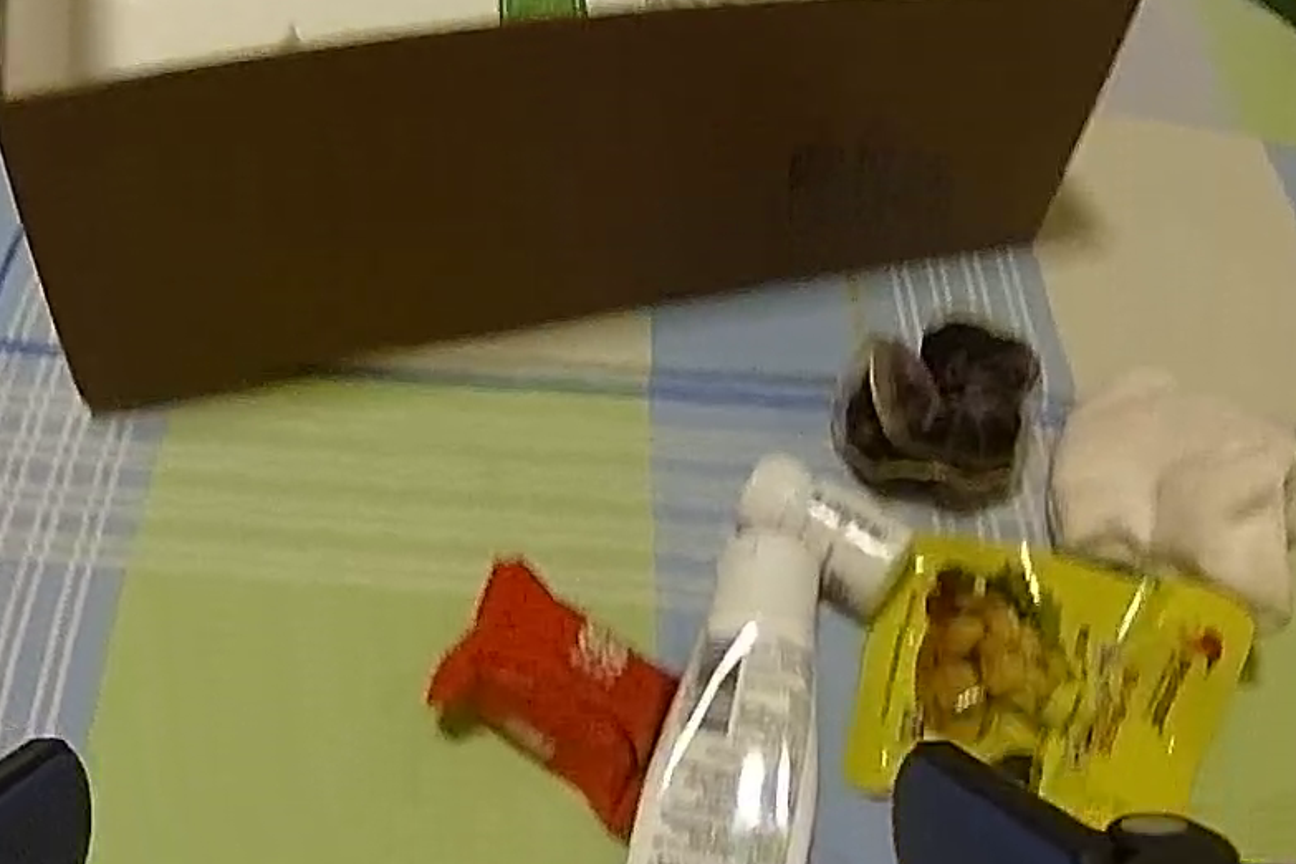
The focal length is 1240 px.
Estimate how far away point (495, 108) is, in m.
0.31
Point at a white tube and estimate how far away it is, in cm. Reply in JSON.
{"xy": [719, 811], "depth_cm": 28.1}
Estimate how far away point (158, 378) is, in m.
0.36
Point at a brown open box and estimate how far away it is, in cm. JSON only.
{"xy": [527, 216], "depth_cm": 34.4}
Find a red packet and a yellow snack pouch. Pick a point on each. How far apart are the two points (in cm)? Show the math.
Red packet: at (553, 686), depth ≈ 28.5 cm
Yellow snack pouch: at (1050, 677), depth ≈ 29.5 cm
Difference across the image ≈ 13.1 cm
Depth difference = 29.5 - 28.5 = 1.0 cm
Distance = √(difference across the image² + depth difference²) = √(13.1² + 1.0²) = 13.1 cm
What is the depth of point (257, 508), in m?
0.34
